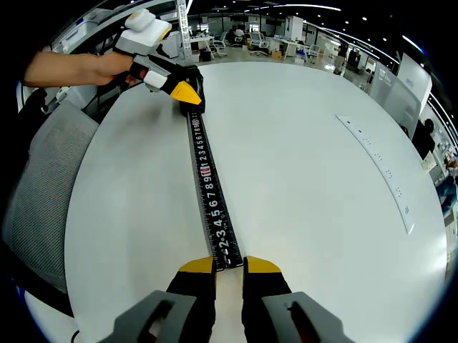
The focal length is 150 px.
range to the tape measure at <222, 239>	11 cm.
